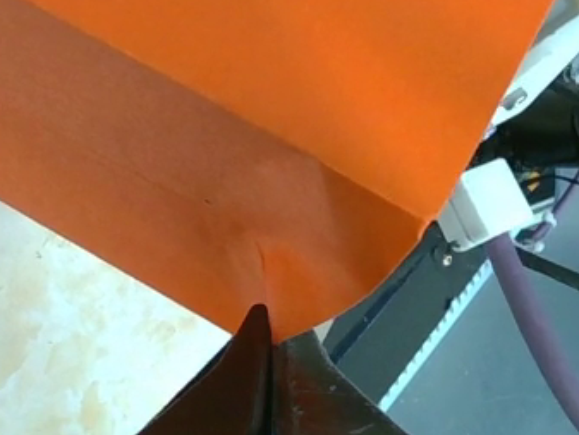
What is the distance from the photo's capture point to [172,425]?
8.6 centimetres

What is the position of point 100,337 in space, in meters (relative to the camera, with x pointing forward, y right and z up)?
(0.355, -0.091, -0.058)

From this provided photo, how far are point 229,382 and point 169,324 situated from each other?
11.37 inches

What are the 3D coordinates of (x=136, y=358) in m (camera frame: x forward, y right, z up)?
(0.370, -0.077, -0.071)

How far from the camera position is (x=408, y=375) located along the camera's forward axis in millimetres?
519

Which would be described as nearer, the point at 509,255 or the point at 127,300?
the point at 509,255

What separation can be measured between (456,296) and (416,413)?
90 millimetres

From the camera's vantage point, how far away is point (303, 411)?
3.56 inches

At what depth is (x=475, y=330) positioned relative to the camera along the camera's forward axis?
57.5 centimetres

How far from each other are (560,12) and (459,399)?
0.46 meters

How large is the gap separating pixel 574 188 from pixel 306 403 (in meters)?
0.64

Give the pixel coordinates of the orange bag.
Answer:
(188,2)

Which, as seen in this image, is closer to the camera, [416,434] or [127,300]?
[127,300]

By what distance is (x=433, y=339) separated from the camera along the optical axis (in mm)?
539

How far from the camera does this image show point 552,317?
2.182 ft

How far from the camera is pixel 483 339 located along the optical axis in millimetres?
587

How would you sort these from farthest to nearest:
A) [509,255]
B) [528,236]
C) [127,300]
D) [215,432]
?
1. [528,236]
2. [127,300]
3. [509,255]
4. [215,432]

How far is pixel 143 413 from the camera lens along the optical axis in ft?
1.23
